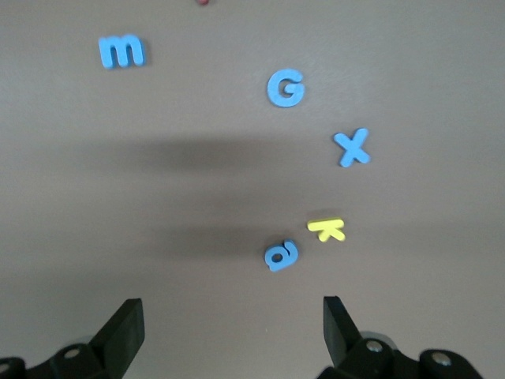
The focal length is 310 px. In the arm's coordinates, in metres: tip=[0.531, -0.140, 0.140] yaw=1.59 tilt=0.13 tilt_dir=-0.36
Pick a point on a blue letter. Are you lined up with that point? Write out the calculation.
Blue letter: at (293, 88)
Where the gripper would land: (248, 219)
Gap right in the picture ≈ 0.042 m
Gap up in the picture ≈ 0.120 m
Picture right, in the arm's axes = (cos(yaw), sin(yaw)) = (cos(1.59), sin(1.59)) = (-0.019, 1.000)
Picture up, in the arm's axes = (-sin(yaw), cos(yaw)) = (-1.000, -0.019)
Move = gap right * picture right + gap up * picture up = 0.042 * (-0.019, 1.000) + 0.120 * (-1.000, -0.019) = (-0.121, 0.040) m
Target = tip + move = (0.531, -0.140) + (-0.121, 0.040) = (0.410, -0.100) m
Length of the move = sqrt((-0.121)^2 + 0.040^2) = 0.127 m
Lined up (within 0.02 m)? 0.127 >= 0.02, so no
